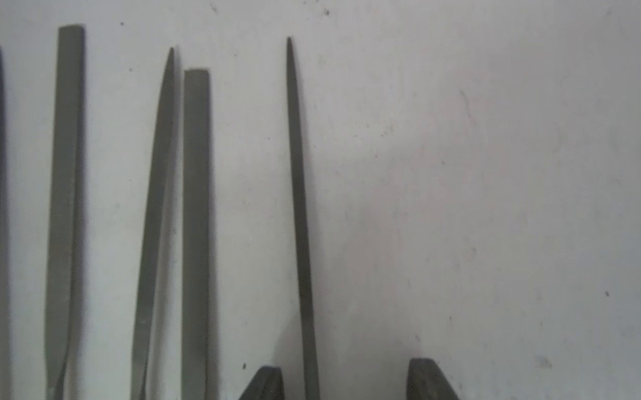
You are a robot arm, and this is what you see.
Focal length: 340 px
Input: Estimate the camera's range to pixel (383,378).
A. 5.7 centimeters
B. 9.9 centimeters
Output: B
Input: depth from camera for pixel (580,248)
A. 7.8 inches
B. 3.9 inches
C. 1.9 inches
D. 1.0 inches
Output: B
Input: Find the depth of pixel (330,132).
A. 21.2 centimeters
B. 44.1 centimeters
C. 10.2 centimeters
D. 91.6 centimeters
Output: C
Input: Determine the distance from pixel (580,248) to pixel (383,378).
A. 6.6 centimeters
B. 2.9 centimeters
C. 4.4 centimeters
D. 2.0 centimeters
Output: A
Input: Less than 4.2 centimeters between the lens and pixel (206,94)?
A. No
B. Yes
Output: A
